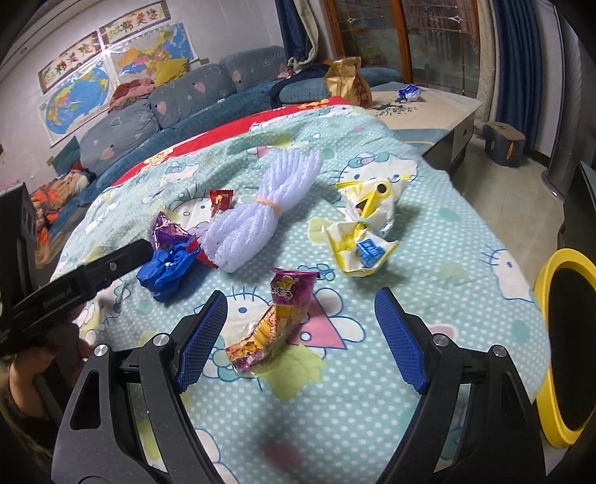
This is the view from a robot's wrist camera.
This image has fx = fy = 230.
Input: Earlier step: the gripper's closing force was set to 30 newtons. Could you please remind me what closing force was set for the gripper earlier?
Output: 30 newtons
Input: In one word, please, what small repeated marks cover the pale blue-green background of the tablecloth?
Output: Dots
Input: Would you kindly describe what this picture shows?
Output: A gripper with two blue-padded jaws reaches over a cloth-covered table scattered with crumpled wrappers and a white foam net, with a blue sofa and wall maps in the background.
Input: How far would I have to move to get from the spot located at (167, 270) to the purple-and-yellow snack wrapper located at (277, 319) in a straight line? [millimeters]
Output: ~121 millimeters.
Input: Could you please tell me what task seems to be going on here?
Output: Someone seems to be using grippers to clear wrappers and other litter off a covered table.
